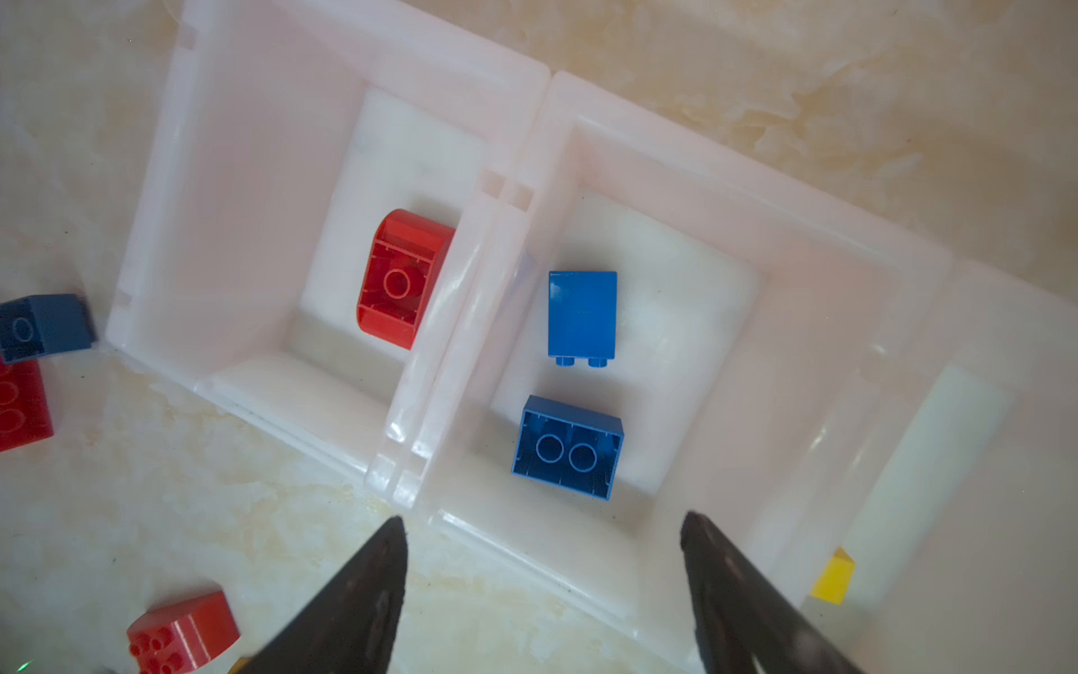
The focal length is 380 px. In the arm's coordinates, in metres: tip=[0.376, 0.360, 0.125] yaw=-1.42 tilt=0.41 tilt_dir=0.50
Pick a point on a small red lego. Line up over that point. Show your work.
Small red lego: at (410, 246)
Going straight down, the gripper lands at: (565, 420)
Gap right in the picture ≈ -0.074 m
Gap up in the picture ≈ 0.076 m
Picture right, in the arm's axes = (cos(yaw), sin(yaw)) = (cos(-1.42), sin(-1.42)) = (0.150, -0.989)
Picture up, in the arm's axes = (-sin(yaw), cos(yaw)) = (0.989, 0.150)
Move = gap right × picture right + gap up × picture up = -0.074 × (0.150, -0.989) + 0.076 × (0.989, 0.150) = (0.064, 0.085) m
Goal = tip + move = (0.376, 0.360) + (0.064, 0.085) = (0.440, 0.445) m
Distance to move = √(0.064² + 0.085²) = 0.106 m
Lined up before the move (within 0.02 m)? 0.106 ≥ 0.02, so no
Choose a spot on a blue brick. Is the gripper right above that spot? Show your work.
Blue brick: at (570, 441)
Going straight down, the gripper lands at: (565, 420)
Gap right in the picture ≈ 0.003 m
Gap up in the picture ≈ -0.009 m
Picture right, in the arm's axes = (cos(yaw), sin(yaw)) = (cos(-1.42), sin(-1.42)) = (0.150, -0.989)
Picture up, in the arm's axes = (-sin(yaw), cos(yaw)) = (0.989, 0.150)
Move = gap right × picture right + gap up × picture up = 0.003 × (0.150, -0.989) + (-0.009) × (0.989, 0.150) = (-0.008, -0.004) m
Goal = tip + move = (0.376, 0.360) + (-0.008, -0.004) = (0.368, 0.356) m
Distance to move = √((-0.008)² + (-0.004)²) = 0.009 m
Lined up (within 0.02 m)? 0.009 < 0.02, so yes
